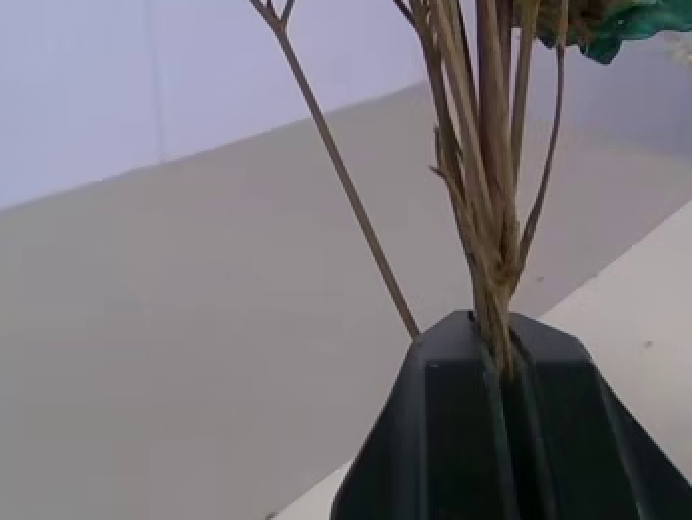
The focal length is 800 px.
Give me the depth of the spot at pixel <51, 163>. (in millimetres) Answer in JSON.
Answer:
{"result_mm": 650}
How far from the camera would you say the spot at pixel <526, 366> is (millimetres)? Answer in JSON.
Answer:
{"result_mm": 78}
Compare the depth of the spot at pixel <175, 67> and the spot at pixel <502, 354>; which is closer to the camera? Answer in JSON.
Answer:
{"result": "spot at pixel <502, 354>"}
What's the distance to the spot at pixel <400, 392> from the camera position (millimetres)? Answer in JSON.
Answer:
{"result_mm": 77}
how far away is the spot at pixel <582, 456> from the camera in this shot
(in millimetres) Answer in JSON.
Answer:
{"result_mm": 67}
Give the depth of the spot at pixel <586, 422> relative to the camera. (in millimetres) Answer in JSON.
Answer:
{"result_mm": 70}
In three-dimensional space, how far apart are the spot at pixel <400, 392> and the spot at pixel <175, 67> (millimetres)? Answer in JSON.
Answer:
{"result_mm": 668}
